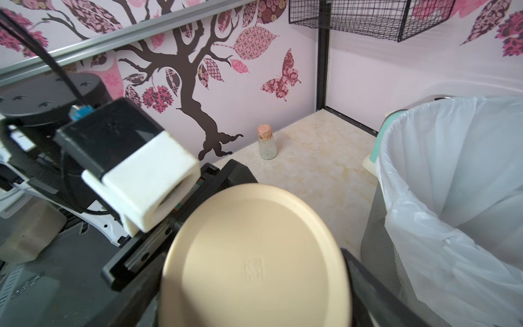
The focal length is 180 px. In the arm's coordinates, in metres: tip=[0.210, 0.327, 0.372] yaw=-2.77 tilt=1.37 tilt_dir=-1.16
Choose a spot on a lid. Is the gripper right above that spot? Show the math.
Lid: pixel (255, 255)
Where the gripper would land: (256, 261)
Gap right in the picture: about 0.003 m
Gap up in the picture: about -0.006 m (as if seen from straight overhead; perspective puts the point's pixel above the landing spot)
Picture right, in the arm's axes = (cos(yaw), sin(yaw)) = (cos(-2.77), sin(-2.77)) = (-0.932, -0.363)
Picture up, in the arm's axes = (-sin(yaw), cos(yaw)) = (0.363, -0.932)
Move = gap right * picture right + gap up * picture up = 0.003 * (-0.932, -0.363) + (-0.006) * (0.363, -0.932) = (-0.005, 0.005) m
Goal = tip + move = (0.210, 0.327) + (-0.005, 0.005) = (0.205, 0.332) m
Distance to move = sqrt((-0.005)^2 + 0.005^2) = 0.007 m
Lined up (within 0.02 m)? 0.007 < 0.02, so yes
